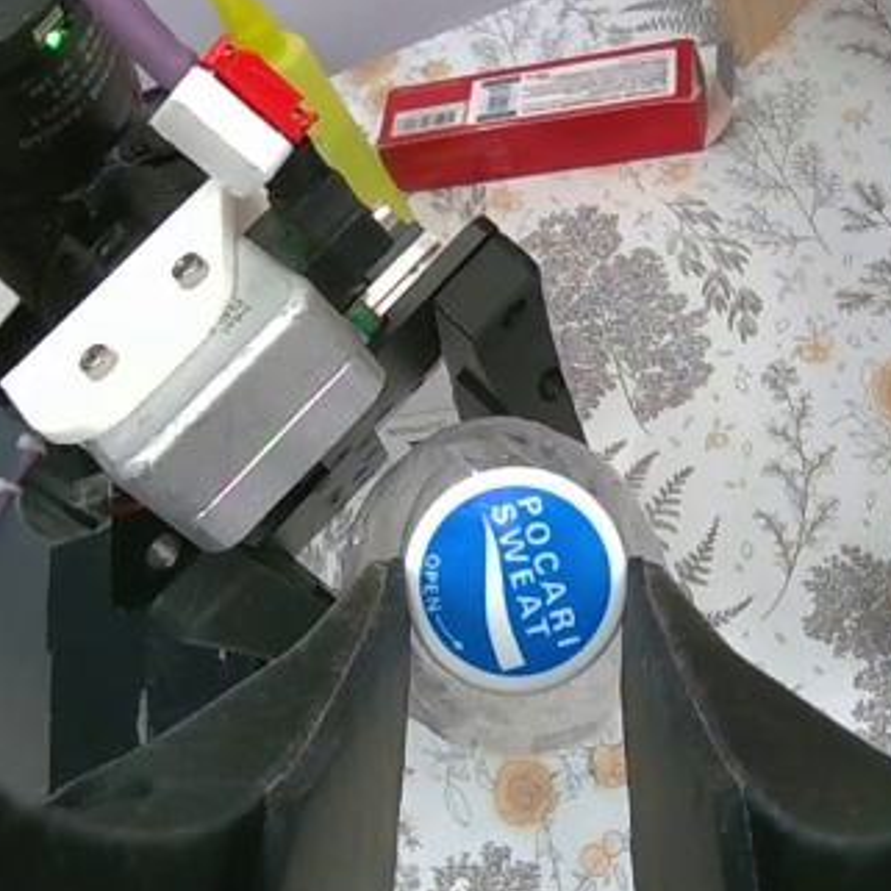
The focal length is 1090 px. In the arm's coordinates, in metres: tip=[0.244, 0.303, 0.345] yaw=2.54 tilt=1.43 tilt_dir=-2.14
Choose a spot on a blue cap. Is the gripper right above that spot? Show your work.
Blue cap: at (514, 556)
Going straight down, the gripper lands at: (521, 585)
Error right in the image ≈ 0.003 m
Error up in the image ≈ -0.001 m
Image right, in the arm's axes = (cos(yaw), sin(yaw)) = (cos(2.54), sin(2.54)) = (-0.824, 0.566)
Image up, in the arm's axes = (-sin(yaw), cos(yaw)) = (-0.566, -0.824)
Move = error right × image right + error up × image up = 0.003 × (-0.824, 0.566) + (-0.001) × (-0.566, -0.824) = (-0.002, 0.003) m
Goal = tip + move = (0.244, 0.303) + (-0.002, 0.003) = (0.242, 0.306) m
Distance to move = √((-0.002)² + 0.003²) = 0.004 m
Lined up (within 0.02 m)? 0.004 < 0.02, so yes
